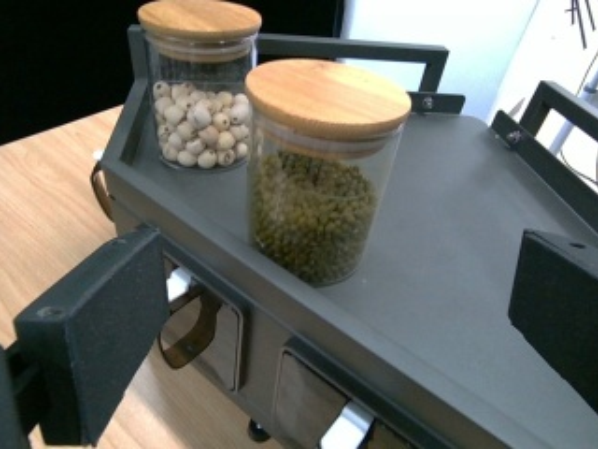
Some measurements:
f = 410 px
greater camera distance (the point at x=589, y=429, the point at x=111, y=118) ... The point at x=111, y=118
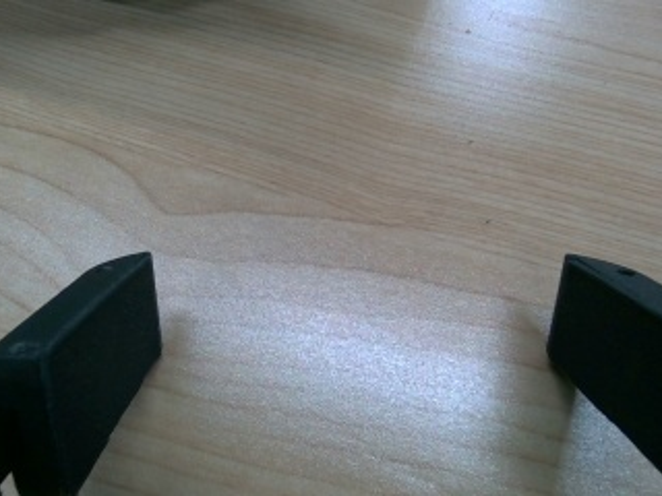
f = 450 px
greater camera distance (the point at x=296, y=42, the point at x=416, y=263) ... The point at x=296, y=42
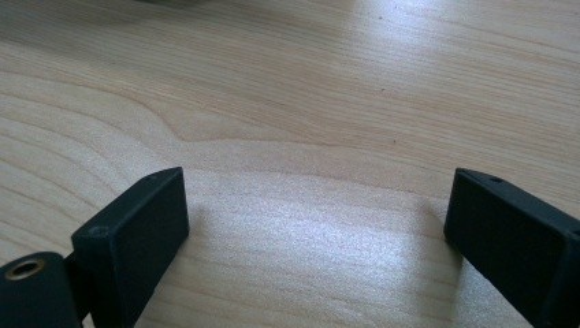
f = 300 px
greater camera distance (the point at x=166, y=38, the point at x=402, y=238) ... The point at x=166, y=38
